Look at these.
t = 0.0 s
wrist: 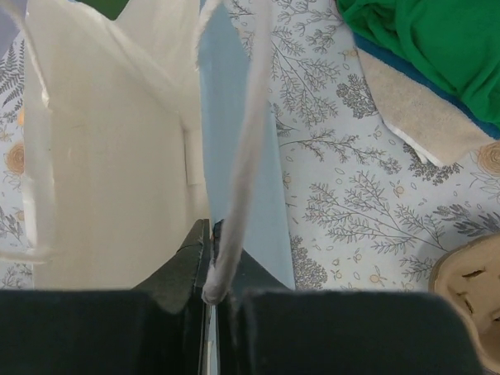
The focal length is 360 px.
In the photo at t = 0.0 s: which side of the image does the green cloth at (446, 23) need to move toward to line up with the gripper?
left

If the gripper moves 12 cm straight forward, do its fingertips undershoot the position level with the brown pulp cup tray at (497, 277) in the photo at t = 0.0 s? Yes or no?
No.

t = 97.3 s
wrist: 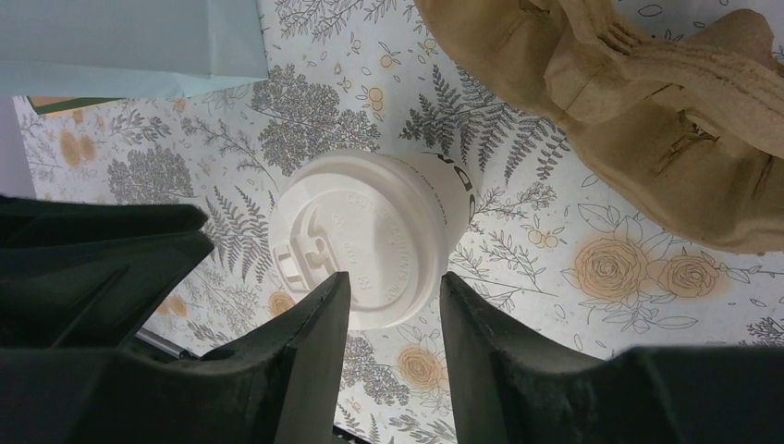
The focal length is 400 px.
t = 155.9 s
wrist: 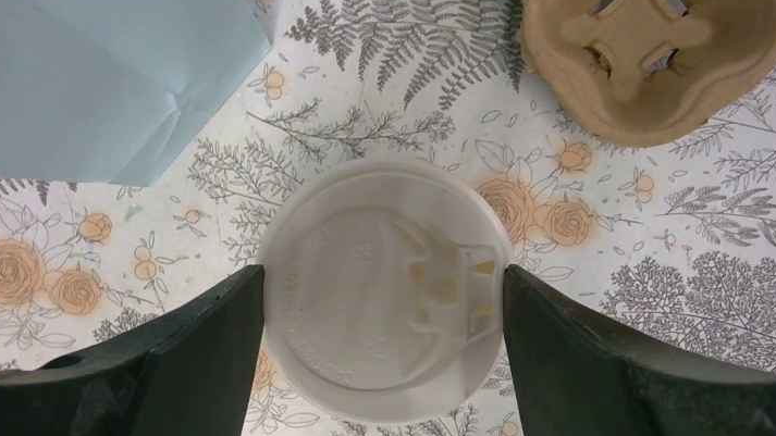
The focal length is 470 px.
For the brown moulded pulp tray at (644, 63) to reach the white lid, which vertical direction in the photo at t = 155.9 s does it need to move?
down

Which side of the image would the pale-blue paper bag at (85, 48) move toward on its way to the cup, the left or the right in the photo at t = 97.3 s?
right

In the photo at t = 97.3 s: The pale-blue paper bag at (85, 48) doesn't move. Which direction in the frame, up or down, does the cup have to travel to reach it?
up

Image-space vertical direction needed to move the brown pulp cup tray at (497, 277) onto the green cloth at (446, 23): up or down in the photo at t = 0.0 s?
up

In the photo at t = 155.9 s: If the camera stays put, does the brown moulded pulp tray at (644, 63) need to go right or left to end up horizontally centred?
left

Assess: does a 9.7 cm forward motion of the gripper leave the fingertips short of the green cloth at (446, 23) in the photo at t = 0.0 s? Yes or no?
Yes.

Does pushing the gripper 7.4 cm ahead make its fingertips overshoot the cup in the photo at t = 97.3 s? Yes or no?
Yes.

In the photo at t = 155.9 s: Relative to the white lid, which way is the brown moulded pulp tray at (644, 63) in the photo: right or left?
right

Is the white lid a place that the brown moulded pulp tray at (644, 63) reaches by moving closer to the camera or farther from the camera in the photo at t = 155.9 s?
closer

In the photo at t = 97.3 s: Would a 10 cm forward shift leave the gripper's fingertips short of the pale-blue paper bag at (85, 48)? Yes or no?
Yes.

